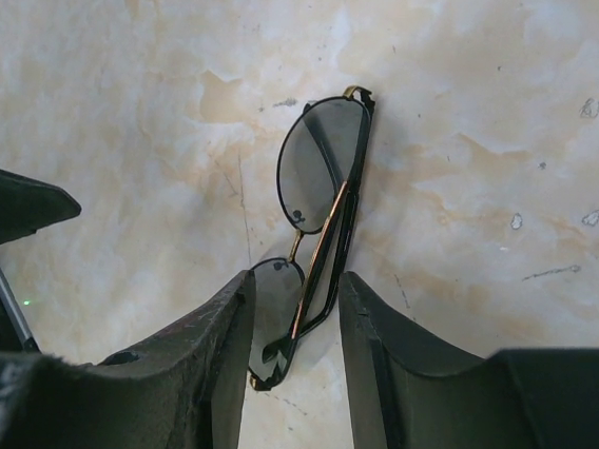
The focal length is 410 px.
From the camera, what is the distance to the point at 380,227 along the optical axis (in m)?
0.183

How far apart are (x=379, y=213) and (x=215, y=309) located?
101 mm

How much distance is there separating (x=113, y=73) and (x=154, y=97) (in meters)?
0.048

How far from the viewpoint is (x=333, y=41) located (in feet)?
0.648

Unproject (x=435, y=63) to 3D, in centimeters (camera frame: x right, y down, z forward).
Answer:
(5.7, -6.8, 17.3)

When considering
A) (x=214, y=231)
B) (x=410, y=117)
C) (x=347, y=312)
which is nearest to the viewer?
(x=347, y=312)

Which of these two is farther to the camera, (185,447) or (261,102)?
(261,102)

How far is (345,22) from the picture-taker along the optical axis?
195mm

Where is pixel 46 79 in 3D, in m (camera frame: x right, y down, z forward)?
(-0.200, -0.115, 0.327)

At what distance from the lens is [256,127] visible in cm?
21.9

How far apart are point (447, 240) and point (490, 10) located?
9.4cm

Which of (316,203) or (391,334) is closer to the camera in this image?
(391,334)

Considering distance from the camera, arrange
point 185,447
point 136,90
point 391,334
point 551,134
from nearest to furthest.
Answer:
point 185,447, point 391,334, point 551,134, point 136,90

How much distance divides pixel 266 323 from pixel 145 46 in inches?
7.63

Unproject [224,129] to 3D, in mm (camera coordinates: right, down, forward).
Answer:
(-42, -53, 231)

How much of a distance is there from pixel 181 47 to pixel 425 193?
0.571 feet

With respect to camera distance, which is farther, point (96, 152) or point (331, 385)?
point (96, 152)

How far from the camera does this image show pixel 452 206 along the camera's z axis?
16.7 cm

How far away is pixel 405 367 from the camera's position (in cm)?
6.2

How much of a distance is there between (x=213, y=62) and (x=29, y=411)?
0.765 feet

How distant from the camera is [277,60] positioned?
21.4 cm

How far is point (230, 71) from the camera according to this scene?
23.0 centimetres

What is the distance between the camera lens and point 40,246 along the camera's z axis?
323 mm
